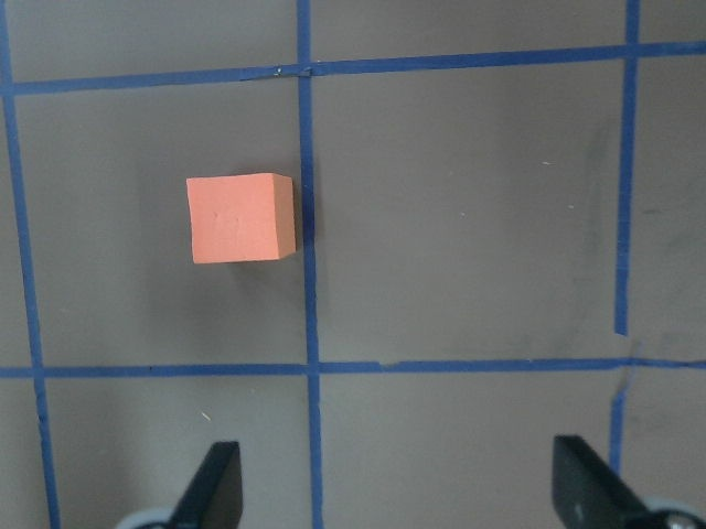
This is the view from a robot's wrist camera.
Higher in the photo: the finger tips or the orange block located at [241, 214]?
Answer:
the orange block located at [241, 214]
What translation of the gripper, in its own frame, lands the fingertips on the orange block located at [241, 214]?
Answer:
9.1 cm left, 7.3 cm up and 19.4 cm forward
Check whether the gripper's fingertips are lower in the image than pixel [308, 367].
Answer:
yes
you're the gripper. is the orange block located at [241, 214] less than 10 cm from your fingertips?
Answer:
no
